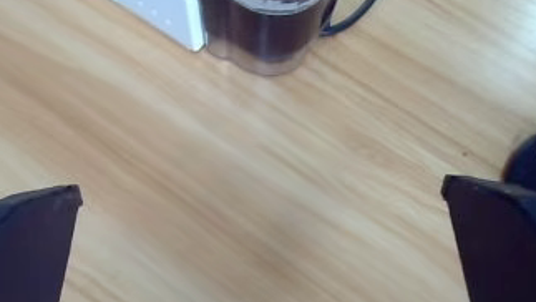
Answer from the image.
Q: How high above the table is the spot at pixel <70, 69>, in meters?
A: 0.000 m
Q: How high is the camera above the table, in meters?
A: 0.319 m
